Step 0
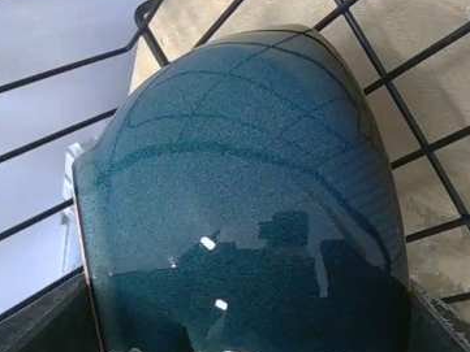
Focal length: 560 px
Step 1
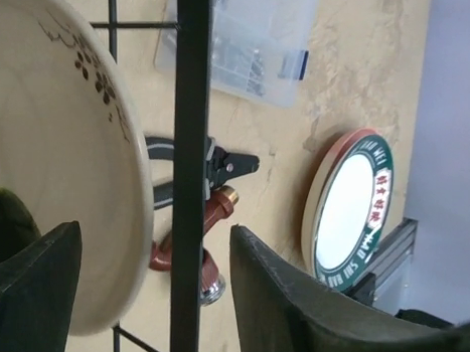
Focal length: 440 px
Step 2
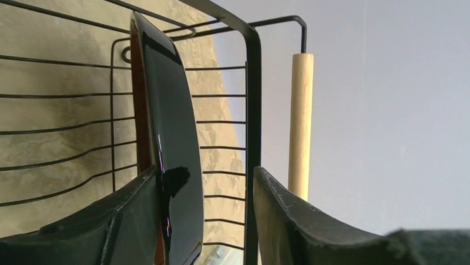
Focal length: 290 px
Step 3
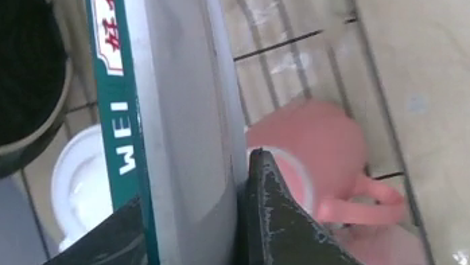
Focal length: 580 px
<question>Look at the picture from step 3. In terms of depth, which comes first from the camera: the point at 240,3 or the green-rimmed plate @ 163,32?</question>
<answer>green-rimmed plate @ 163,32</answer>
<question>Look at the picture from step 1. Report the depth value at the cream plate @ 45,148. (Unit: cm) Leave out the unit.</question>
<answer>17.2</answer>
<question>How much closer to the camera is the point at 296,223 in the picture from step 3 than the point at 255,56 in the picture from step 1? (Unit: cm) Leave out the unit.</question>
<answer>26.9</answer>
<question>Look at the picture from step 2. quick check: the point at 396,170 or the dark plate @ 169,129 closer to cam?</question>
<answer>dark plate @ 169,129</answer>
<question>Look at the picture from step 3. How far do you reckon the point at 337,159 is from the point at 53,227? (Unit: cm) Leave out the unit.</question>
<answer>31.2</answer>
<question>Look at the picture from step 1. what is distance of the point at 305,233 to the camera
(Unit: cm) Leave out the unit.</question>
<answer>51.0</answer>
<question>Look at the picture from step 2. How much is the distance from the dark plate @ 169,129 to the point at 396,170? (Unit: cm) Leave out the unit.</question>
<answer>51.1</answer>
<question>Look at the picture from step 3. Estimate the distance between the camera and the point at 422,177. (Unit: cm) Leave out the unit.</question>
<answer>44.0</answer>
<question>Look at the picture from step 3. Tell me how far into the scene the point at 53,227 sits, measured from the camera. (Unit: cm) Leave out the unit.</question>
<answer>55.9</answer>
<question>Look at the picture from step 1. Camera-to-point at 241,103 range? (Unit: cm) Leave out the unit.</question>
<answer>40.7</answer>
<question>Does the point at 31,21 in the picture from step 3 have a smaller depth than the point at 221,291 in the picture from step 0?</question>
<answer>no</answer>
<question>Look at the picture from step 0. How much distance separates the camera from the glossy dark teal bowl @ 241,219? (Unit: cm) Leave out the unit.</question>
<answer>11.5</answer>
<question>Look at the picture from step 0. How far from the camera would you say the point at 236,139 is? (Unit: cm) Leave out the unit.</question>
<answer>11.9</answer>
